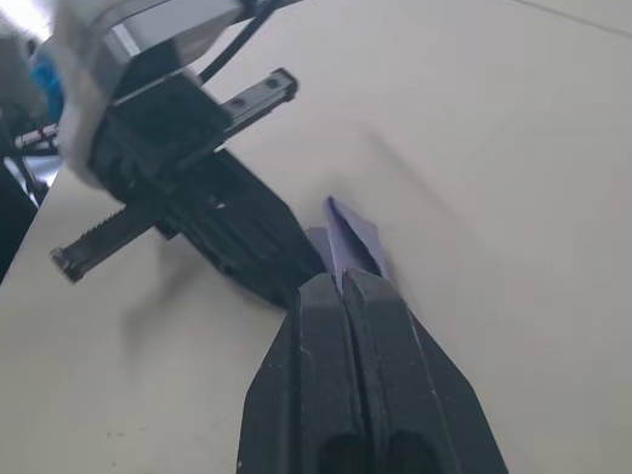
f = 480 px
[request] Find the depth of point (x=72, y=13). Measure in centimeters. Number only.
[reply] 12.8
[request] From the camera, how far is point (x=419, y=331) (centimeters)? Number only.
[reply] 7.2
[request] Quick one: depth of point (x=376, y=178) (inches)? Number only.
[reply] 9.9
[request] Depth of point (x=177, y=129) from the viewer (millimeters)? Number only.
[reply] 172
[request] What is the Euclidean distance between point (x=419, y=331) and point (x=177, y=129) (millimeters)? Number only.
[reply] 131
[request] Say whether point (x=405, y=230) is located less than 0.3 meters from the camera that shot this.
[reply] Yes
